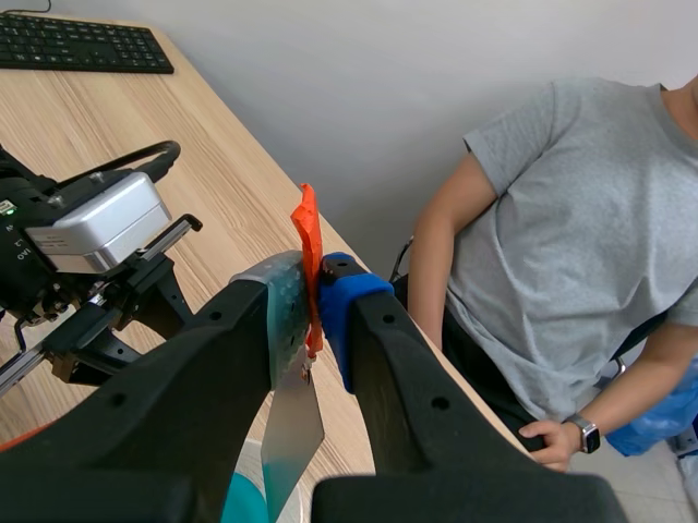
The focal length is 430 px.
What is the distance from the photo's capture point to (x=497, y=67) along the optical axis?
837 mm

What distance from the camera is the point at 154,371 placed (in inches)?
2.73

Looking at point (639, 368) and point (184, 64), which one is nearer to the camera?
point (184, 64)

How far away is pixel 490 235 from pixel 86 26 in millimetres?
762

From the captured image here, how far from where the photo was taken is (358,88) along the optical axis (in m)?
0.871

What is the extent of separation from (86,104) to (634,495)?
2.062 m

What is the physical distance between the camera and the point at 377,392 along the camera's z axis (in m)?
0.085

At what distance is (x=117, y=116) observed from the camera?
0.593 m

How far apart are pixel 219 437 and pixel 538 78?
95.1 cm

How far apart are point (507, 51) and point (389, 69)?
0.748ft

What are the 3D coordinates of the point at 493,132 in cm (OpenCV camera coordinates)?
(25.8, -23.7, 79.2)

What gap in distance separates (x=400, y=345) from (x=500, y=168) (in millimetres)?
765

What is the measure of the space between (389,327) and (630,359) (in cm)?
102.2

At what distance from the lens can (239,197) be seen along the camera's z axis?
58.9 centimetres

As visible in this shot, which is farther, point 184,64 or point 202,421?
point 184,64

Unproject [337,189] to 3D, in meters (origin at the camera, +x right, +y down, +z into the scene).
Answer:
(-0.043, -0.173, 1.051)

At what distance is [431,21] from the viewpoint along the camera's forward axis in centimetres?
78.1

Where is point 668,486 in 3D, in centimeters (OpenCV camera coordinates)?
(124.5, 90.4, 167.6)

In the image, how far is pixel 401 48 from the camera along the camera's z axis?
81.4 centimetres

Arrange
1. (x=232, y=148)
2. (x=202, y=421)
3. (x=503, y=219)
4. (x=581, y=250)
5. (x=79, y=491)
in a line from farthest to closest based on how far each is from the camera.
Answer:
1. (x=503, y=219)
2. (x=581, y=250)
3. (x=232, y=148)
4. (x=202, y=421)
5. (x=79, y=491)

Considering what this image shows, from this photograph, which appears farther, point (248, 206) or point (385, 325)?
point (248, 206)

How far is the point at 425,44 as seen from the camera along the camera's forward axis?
0.809 m

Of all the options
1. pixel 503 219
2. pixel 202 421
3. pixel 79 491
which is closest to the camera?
pixel 79 491
